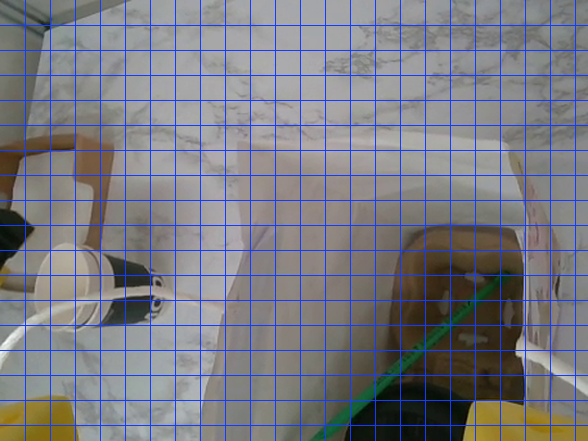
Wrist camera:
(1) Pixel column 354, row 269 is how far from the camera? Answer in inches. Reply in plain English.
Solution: I'd estimate 13.3 inches.
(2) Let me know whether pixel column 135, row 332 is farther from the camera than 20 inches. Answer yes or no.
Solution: yes
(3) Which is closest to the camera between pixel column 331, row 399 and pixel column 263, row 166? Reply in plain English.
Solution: Pixel column 263, row 166.
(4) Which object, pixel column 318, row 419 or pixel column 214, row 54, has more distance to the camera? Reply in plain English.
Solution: Pixel column 214, row 54 is further away.
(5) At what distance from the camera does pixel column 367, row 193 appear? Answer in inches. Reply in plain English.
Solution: Looks like 11.8 inches.
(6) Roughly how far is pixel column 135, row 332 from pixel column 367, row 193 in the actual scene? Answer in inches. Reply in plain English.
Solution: Around 16.0 inches, point to point.
